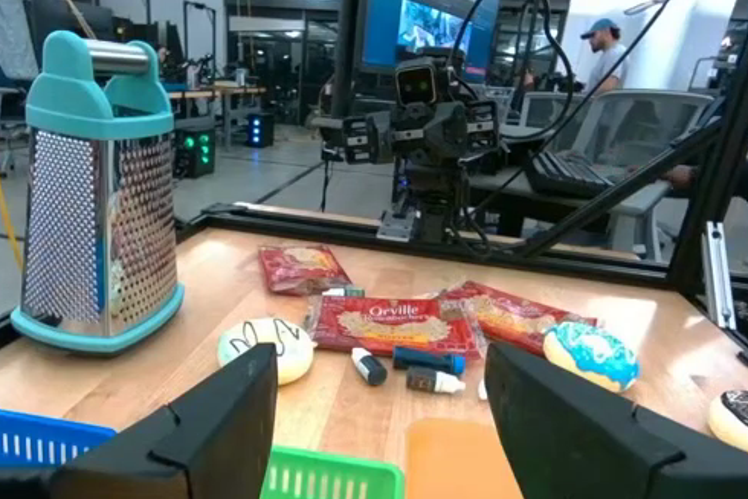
(1) Counting items across the picture from one side, which side, right or left, should you count from for the teal-framed grater to be counted after the red snack packet located at (394, 321)?
A: right
B: left
Solution: A
(2) Compared with the teal-framed grater, which side edge of the frame is the red snack packet located at (394, 321) closer to, right or left?
A: left
B: right
Solution: B
